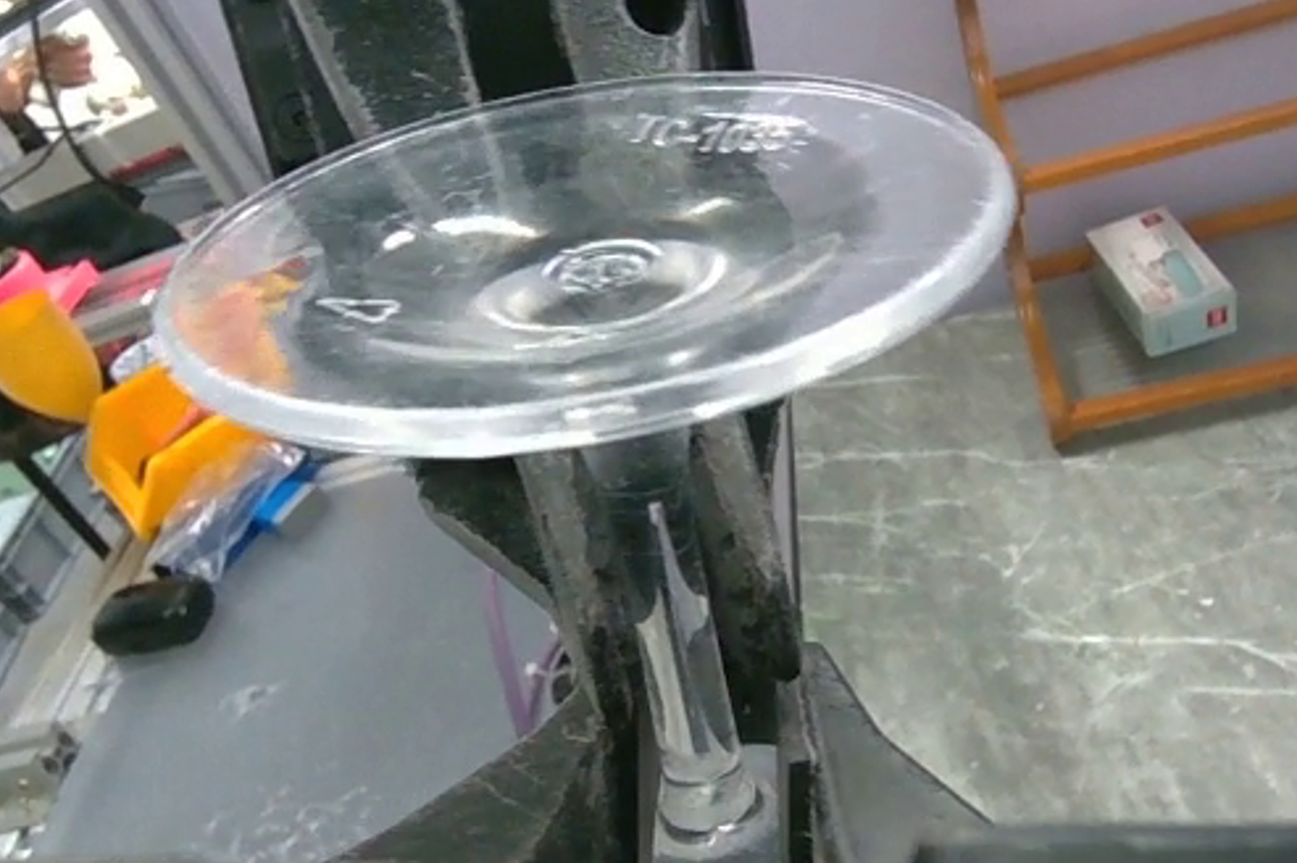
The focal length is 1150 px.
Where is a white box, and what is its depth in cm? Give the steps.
Pixel: (1164, 285)
Opposite edges: (1120, 312), (1204, 250)
Size in the image = √((1204 - 1120)² + (312 - 250)²) = 104 px
True size ≈ 6.7 cm
Depth = focal length × true size / size in the image = 1150 × 6.7 / 104 = 74.1 cm
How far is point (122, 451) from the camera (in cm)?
91.7
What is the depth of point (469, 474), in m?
0.161
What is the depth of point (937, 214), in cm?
9.6
